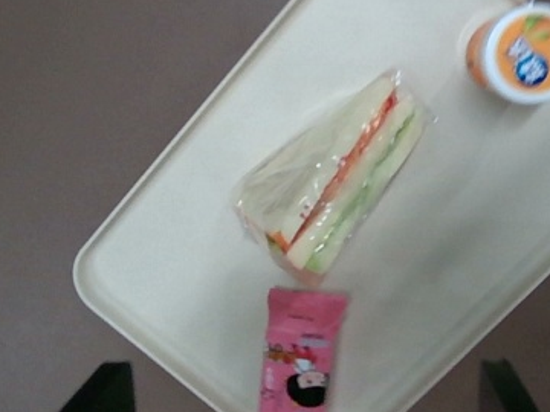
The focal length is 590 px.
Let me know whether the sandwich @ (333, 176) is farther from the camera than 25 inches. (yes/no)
No

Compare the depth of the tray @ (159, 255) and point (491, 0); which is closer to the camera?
Point (491, 0)

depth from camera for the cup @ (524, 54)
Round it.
~12 inches

